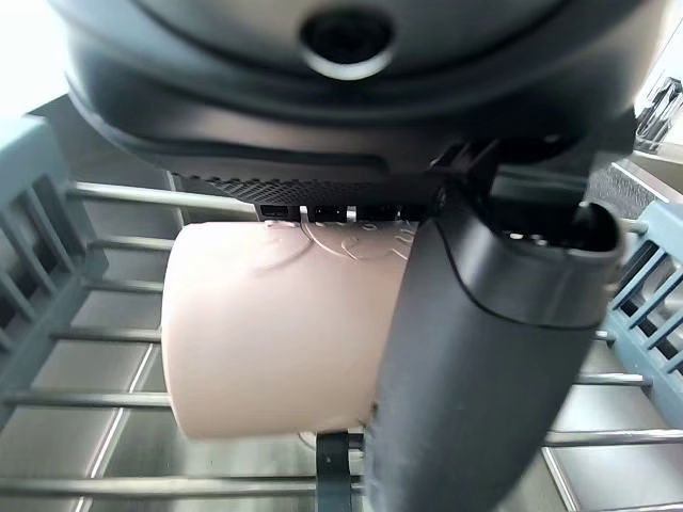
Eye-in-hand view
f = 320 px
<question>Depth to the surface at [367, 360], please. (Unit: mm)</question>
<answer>84 millimeters.</answer>
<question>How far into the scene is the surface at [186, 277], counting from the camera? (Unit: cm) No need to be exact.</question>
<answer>9 centimeters.</answer>
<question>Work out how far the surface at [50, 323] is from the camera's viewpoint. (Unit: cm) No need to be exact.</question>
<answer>13 centimeters.</answer>
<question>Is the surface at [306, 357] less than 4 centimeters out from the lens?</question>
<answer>No.</answer>
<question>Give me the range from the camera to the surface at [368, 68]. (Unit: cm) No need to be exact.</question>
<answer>4 centimeters.</answer>
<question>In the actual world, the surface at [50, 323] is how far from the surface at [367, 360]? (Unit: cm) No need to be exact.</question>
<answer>14 centimeters.</answer>
